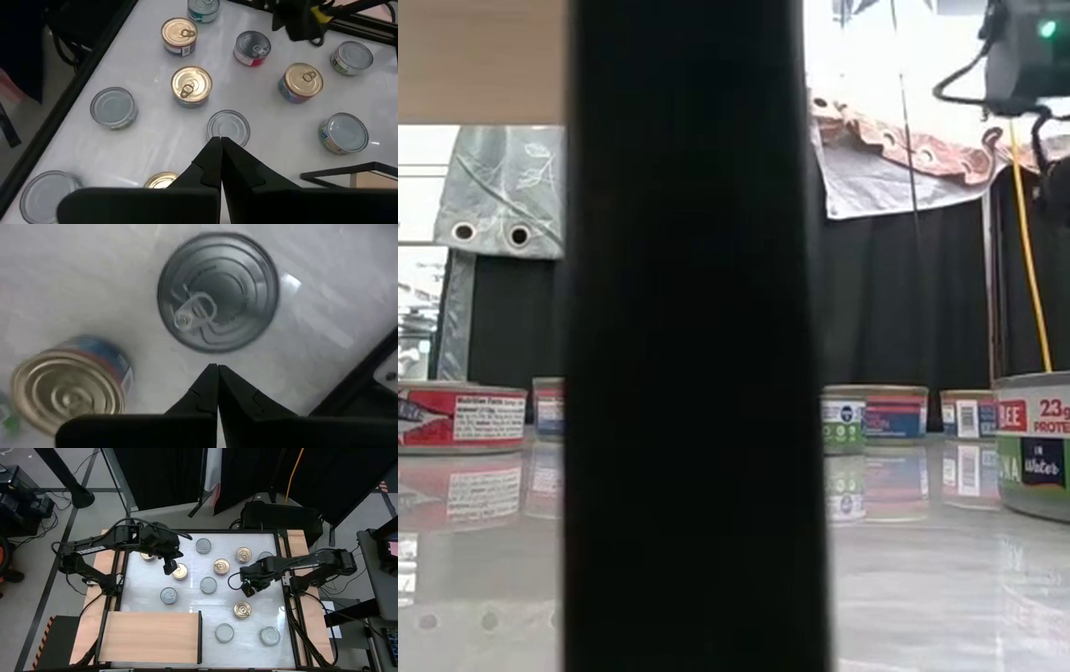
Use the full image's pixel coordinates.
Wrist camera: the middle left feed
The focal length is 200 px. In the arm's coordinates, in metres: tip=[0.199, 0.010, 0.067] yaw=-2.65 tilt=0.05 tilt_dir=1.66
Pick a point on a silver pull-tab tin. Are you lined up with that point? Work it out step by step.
Silver pull-tab tin: pixel (217, 291)
Where the gripper would land: (213, 324)
Error right in the picture ≈ 0.003 m
Error up in the picture ≈ 0.029 m
Picture right, in the arm's axes = (cos(yaw), sin(yaw)) = (cos(-2.65), sin(-2.65)) = (-0.882, -0.472)
Picture up, in the arm's axes = (-sin(yaw), cos(yaw)) = (0.472, -0.882)
Move = error right × picture right + error up × picture up = 0.003 × (-0.882, -0.472) + 0.029 × (0.472, -0.882) = (0.011, -0.027) m
Goal = tip + move = (0.199, 0.010) + (0.011, -0.027) = (0.210, -0.017) m
Length of the move = √(0.011² + (-0.027)²) = 0.029 m
Lined up (within 0.02 m)? 0.029 ≥ 0.02, so no
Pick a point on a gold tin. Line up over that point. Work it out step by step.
Gold tin: pixel (69, 391)
Where the gripper would land: (213, 324)
Error right in the picture ≈ -0.113 m
Error up in the picture ≈ -0.040 m
Picture right, in the arm's axes = (cos(yaw), sin(yaw)) = (cos(-2.65), sin(-2.65)) = (-0.882, -0.472)
Picture up, in the arm's axes = (-sin(yaw), cos(yaw)) = (0.472, -0.882)
Move = error right × picture right + error up × picture up = -0.113 × (-0.882, -0.472) + (-0.040) × (0.472, -0.882) = (0.081, 0.089) m
Goal = tip + move = (0.199, 0.010) + (0.081, 0.089) = (0.280, 0.099) m
Length of the move = √(0.081² + 0.089²) = 0.120 m
Lined up to begin with (within 0.02 m)? 0.120 ≥ 0.02, so no
